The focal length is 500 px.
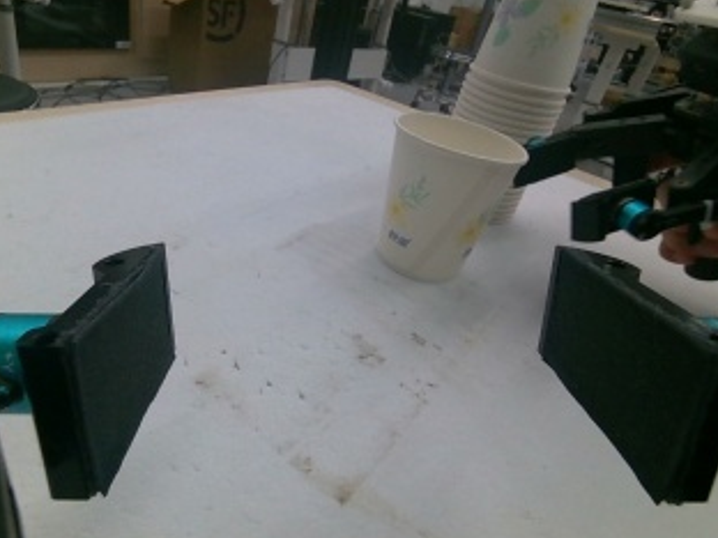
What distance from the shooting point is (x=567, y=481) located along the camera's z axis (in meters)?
0.200

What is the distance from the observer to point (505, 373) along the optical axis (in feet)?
0.804

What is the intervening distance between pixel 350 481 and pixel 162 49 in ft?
9.596

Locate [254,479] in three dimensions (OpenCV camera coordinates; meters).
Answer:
(-0.035, 0.071, 0.166)

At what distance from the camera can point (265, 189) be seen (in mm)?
356

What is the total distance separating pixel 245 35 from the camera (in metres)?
2.435

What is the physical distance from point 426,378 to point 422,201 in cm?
9.5

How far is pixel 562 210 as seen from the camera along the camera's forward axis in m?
0.459

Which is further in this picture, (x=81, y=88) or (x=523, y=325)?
(x=81, y=88)

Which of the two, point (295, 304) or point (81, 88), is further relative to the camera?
point (81, 88)

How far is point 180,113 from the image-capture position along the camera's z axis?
0.449 m

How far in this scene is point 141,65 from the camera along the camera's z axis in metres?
2.549

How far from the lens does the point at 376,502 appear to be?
0.559 ft

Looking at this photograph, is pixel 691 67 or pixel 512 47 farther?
pixel 512 47

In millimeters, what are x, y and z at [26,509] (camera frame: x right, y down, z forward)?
(-98, 71, 138)

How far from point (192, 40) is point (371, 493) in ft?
8.565

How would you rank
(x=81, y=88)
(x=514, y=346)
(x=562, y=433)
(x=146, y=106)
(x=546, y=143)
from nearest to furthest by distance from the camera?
(x=562, y=433) < (x=514, y=346) < (x=546, y=143) < (x=146, y=106) < (x=81, y=88)

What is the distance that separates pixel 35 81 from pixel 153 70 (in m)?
0.607

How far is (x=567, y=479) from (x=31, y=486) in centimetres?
19.0

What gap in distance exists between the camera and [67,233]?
25.5cm

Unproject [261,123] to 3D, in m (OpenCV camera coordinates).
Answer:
(-0.096, -0.142, 0.478)

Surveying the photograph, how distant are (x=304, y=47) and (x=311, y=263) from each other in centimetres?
226.6

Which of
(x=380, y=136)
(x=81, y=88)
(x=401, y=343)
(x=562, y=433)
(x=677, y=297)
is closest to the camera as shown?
(x=562, y=433)
